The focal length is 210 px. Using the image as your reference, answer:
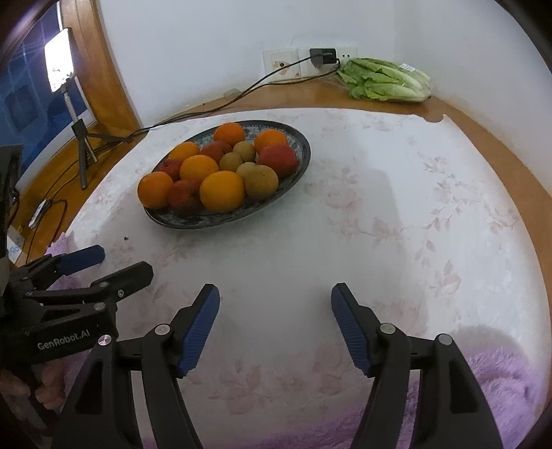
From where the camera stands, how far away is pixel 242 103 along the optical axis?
0.368 meters

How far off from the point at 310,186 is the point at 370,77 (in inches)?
12.80

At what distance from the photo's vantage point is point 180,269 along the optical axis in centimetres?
15.0

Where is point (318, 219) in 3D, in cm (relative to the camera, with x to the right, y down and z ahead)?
(3.3, -1.0, 16.0)

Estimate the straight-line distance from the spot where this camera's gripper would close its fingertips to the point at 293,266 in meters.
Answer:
0.021

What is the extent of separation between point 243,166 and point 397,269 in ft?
0.470

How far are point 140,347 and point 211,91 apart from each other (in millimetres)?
526

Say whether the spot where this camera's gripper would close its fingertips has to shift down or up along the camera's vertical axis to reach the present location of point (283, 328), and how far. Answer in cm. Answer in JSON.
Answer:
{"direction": "down", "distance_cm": 2.0}

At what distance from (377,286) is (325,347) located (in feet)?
0.166

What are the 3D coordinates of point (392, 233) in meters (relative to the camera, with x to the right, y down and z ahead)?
(0.087, 0.001, 0.143)

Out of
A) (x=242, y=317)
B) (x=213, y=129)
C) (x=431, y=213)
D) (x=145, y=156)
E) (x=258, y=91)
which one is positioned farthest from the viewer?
(x=258, y=91)

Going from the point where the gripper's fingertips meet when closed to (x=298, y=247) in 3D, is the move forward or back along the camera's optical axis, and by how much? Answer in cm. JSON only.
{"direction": "forward", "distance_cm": 1.9}

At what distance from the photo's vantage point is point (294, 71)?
0.419 meters

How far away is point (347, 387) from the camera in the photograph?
89mm

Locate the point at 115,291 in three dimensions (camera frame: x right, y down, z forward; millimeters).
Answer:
(-97, 36, 98)

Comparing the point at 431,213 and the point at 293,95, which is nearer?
the point at 431,213

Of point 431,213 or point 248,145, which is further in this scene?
point 248,145

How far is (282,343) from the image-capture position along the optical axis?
111mm

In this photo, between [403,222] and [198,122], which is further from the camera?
[198,122]

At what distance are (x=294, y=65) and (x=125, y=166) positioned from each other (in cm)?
44.3

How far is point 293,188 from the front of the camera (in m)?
0.185

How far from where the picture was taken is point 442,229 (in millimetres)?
136

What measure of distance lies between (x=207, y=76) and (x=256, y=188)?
42.6cm

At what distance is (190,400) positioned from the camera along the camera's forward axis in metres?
0.092

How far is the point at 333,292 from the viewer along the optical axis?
11.4cm

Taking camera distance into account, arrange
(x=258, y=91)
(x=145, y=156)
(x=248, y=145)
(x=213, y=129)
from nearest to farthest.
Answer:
(x=248, y=145)
(x=213, y=129)
(x=145, y=156)
(x=258, y=91)

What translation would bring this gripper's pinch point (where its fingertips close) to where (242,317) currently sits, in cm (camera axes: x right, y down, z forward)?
(-2.2, 1.6, -0.6)
